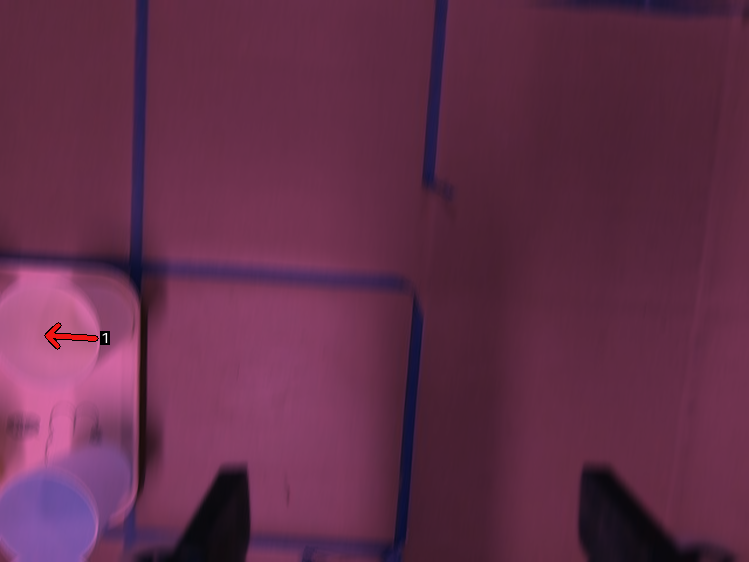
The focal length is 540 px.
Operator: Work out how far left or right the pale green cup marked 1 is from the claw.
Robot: 285 millimetres left
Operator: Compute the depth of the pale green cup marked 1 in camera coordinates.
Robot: 445 millimetres
